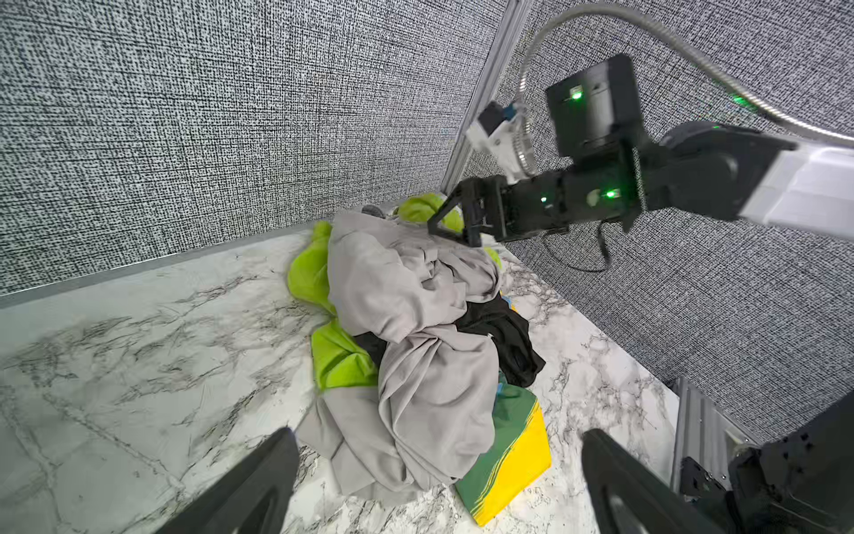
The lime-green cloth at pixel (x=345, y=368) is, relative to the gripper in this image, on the left.
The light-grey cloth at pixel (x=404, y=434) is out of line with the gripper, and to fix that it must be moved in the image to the right.
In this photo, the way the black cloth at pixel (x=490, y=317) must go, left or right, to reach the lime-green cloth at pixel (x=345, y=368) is left.
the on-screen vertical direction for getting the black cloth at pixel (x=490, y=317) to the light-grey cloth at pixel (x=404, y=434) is down
